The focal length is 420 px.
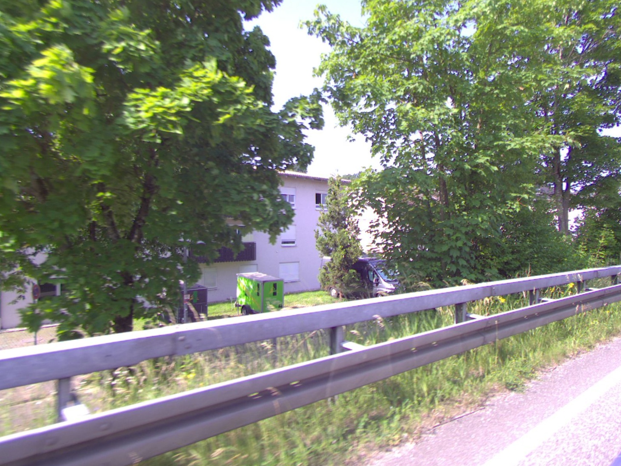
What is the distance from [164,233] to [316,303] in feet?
66.2

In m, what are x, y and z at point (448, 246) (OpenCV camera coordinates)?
(2.52, 0.24, 7.73)

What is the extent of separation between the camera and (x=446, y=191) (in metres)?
8.58

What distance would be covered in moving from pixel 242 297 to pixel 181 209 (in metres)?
16.6

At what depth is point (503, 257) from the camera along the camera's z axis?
28.5 feet

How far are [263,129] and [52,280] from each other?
267 centimetres

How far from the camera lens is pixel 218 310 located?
22852mm

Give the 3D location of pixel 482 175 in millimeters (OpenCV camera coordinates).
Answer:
(3557, -1135, 8731)

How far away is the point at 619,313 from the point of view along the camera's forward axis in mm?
7147

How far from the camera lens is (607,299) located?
7.02 metres

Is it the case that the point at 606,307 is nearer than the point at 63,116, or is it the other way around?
the point at 63,116

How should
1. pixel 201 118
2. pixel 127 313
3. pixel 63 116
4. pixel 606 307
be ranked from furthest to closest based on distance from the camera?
pixel 127 313, pixel 606 307, pixel 201 118, pixel 63 116

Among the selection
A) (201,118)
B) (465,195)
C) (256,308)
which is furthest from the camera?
(256,308)

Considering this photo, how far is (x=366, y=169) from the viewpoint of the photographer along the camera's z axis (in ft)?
32.1

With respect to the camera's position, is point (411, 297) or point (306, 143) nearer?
point (306, 143)

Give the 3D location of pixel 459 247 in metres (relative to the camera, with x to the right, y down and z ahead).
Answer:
(2.82, 0.27, 8.01)

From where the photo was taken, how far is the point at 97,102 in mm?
3514

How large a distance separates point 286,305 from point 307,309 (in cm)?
180

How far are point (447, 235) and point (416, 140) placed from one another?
1915 mm

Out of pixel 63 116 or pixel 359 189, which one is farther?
pixel 359 189

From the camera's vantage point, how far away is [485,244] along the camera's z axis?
9238 mm

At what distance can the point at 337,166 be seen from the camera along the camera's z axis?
2471cm

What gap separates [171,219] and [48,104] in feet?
6.41
